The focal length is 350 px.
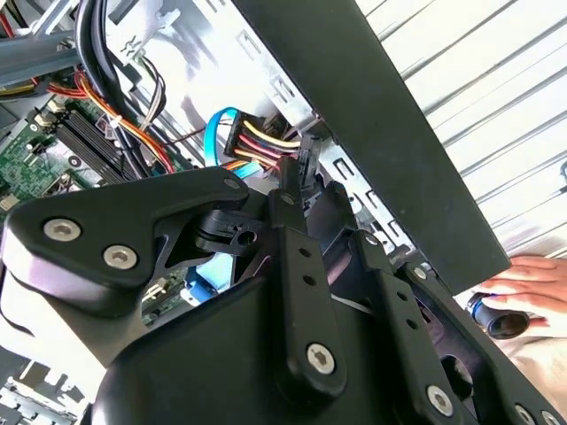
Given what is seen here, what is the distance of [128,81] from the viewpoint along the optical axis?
0.310 m

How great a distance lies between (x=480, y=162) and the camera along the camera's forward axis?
34.8 centimetres

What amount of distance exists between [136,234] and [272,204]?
0.051m

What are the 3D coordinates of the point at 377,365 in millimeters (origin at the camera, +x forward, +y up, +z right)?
(77, -34, 21)

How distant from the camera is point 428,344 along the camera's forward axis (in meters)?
0.080

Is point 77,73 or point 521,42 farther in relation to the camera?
point 521,42

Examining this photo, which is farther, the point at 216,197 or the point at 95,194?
the point at 216,197

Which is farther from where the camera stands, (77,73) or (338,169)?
(77,73)

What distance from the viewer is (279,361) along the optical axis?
0.208 feet

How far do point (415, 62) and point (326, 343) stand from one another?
0.995 feet

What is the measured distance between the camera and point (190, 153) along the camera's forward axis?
1.136 ft

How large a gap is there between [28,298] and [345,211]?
107 millimetres

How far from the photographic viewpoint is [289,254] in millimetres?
87

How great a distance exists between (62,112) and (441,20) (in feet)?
1.084

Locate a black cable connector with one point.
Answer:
[306, 159]

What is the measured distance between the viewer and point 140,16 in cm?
23.4

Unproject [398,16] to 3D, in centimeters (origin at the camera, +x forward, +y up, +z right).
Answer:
(28.6, 16.0, 9.5)

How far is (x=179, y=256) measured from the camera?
102 millimetres
